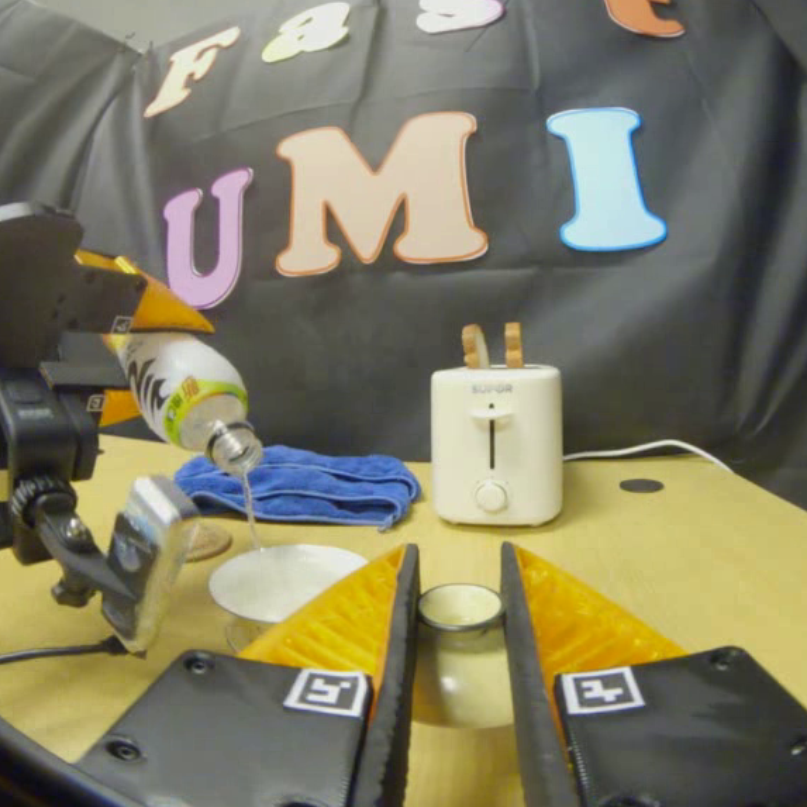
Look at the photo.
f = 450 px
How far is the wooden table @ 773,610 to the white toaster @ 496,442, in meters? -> Approx. 0.298m
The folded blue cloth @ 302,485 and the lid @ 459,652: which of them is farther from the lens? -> The folded blue cloth
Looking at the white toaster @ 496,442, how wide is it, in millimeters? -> Approx. 129mm
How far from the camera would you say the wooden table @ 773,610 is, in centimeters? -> Approx. 20.4cm
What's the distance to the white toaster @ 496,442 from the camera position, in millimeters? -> Approx. 425mm
